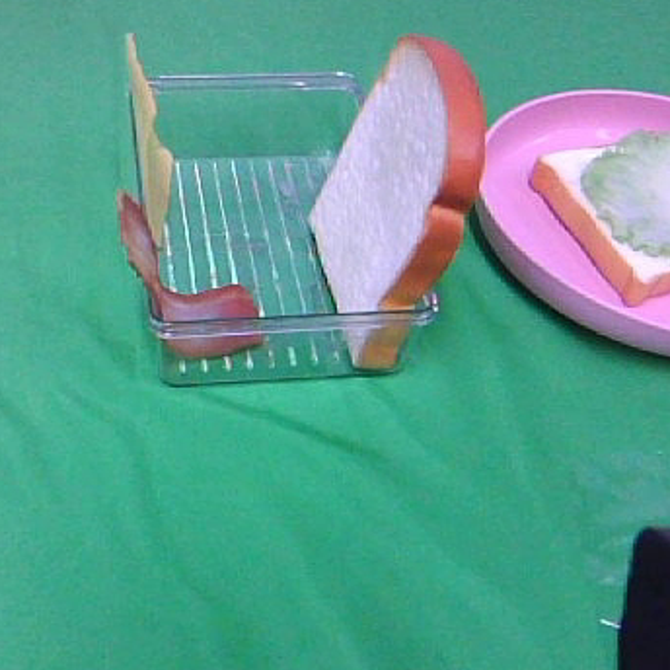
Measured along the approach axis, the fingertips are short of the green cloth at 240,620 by 8.7 inches.
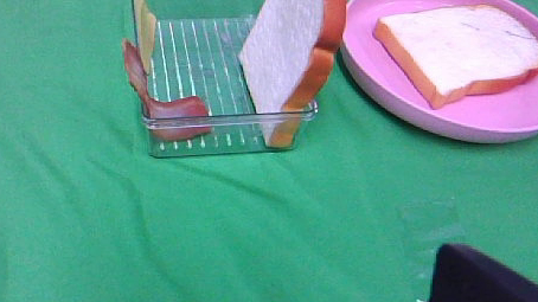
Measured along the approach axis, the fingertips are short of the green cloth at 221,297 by 8.8 inches.
